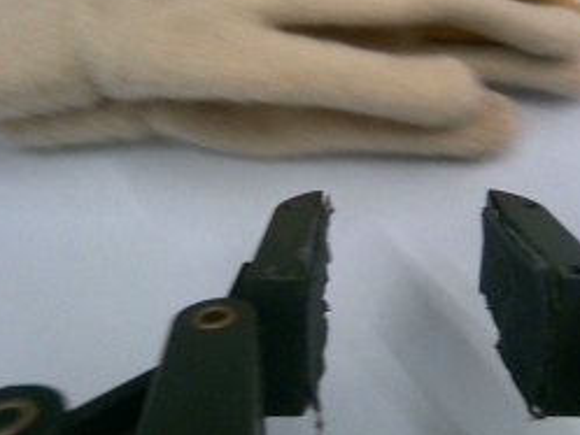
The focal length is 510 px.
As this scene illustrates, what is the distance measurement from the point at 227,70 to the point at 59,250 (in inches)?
2.87

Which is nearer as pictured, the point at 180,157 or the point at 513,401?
the point at 513,401

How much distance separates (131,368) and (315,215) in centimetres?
7.1

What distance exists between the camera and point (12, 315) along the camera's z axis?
14.9 cm

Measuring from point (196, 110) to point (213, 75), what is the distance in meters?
0.02

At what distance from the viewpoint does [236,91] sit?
13.7 centimetres

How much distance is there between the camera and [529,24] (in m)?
0.14

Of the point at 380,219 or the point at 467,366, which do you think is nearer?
the point at 467,366

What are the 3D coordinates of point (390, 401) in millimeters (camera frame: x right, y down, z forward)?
(24, 43, 118)

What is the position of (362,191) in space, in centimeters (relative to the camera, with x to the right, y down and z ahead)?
(2.1, -0.8, 14.7)

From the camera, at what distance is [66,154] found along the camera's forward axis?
0.17m

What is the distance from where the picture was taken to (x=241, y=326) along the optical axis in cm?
7.0

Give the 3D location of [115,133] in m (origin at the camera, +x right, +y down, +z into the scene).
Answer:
(-0.054, -0.026, 0.167)

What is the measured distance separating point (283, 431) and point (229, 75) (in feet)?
0.29

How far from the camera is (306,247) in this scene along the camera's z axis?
8.3 cm

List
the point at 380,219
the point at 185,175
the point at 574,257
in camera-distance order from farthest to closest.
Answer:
the point at 185,175 > the point at 380,219 > the point at 574,257

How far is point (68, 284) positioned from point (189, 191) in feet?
0.14

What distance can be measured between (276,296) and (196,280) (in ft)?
0.23

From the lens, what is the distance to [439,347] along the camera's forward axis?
0.12m

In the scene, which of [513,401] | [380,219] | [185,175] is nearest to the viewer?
[513,401]

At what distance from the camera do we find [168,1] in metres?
0.15

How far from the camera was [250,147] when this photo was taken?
157 mm

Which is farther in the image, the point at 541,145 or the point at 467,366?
the point at 541,145
